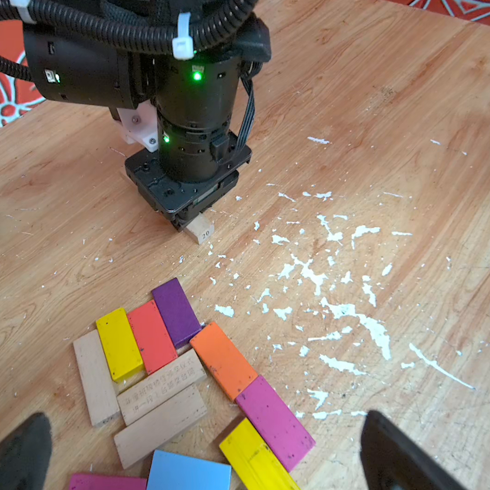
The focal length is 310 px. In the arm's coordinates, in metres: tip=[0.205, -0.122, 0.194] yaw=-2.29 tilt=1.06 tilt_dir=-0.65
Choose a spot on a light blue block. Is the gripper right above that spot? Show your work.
Light blue block: pixel (189, 483)
Spot straight below the gripper: (232, 454)
Gap right in the picture ~ -0.033 m
Gap up in the picture ~ -0.017 m
Picture right, in the arm's axes = (cos(yaw), sin(yaw)) = (cos(-2.29), sin(-2.29)) = (-0.659, -0.752)
Picture up, in the arm's axes = (-sin(yaw), cos(yaw)) = (0.752, -0.659)
Move = gap right * picture right + gap up * picture up = -0.033 * (-0.659, -0.752) + (-0.017) * (0.752, -0.659) = (0.009, 0.036) m
New position = tip + move = (0.205, -0.122) + (0.009, 0.036) = (0.214, -0.086) m
Length of the move = sqrt(0.009**2 + 0.036**2) = 0.037 m
Lined up (within 0.02 m)? 0.037 >= 0.02, so no
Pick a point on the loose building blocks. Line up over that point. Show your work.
Loose building blocks: pixel (162, 432)
Spot straight below the gripper: (232, 454)
Gap right in the picture ~ -0.056 m
Gap up in the picture ~ 0.015 m
Picture right, in the arm's axes = (cos(yaw), sin(yaw)) = (cos(-2.29), sin(-2.29)) = (-0.659, -0.752)
Picture up, in the arm's axes = (-sin(yaw), cos(yaw)) = (0.752, -0.659)
Move = gap right * picture right + gap up * picture up = -0.056 * (-0.659, -0.752) + 0.015 * (0.752, -0.659) = (0.048, 0.032) m
New position = tip + move = (0.205, -0.122) + (0.048, 0.032) = (0.253, -0.090) m
Length of the move = sqrt(0.048**2 + 0.032**2) = 0.058 m
Lined up before the move (within 0.02 m)? 0.058 >= 0.02, so no
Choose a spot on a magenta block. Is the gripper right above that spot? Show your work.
Magenta block: pixel (274, 422)
Spot straight below the gripper: (232, 454)
Gap right in the picture ~ 0.033 m
Gap up in the picture ~ 0.020 m
Picture right, in the arm's axes = (cos(yaw), sin(yaw)) = (cos(-2.29), sin(-2.29)) = (-0.659, -0.752)
Picture up, in the arm's axes = (-sin(yaw), cos(yaw)) = (0.752, -0.659)
Move = gap right * picture right + gap up * picture up = 0.033 * (-0.659, -0.752) + 0.020 * (0.752, -0.659) = (-0.007, -0.038) m
New position = tip + move = (0.205, -0.122) + (-0.007, -0.038) = (0.198, -0.160) m
Length of the move = sqrt((-0.007)**2 + (-0.038)**2) = 0.039 m
Lined up (within 0.02 m)? 0.039 >= 0.02, so no
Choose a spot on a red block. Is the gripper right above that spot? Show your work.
Red block: pixel (152, 336)
Spot straight below the gripper: (232, 454)
Gap right in the picture ~ -0.070 m
Gap up in the picture ~ 0.089 m
Picture right, in the arm's axes = (cos(yaw), sin(yaw)) = (cos(-2.29), sin(-2.29)) = (-0.659, -0.752)
Picture up, in the arm's axes = (-sin(yaw), cos(yaw)) = (0.752, -0.659)
Move = gap right * picture right + gap up * picture up = -0.070 * (-0.659, -0.752) + 0.089 * (0.752, -0.659) = (0.113, -0.006) m
New position = tip + move = (0.205, -0.122) + (0.113, -0.006) = (0.318, -0.128) m
Length of the move = sqrt(0.113**2 + (-0.006)**2) = 0.113 m
Lined up (within 0.02 m)? 0.113 >= 0.02, so no
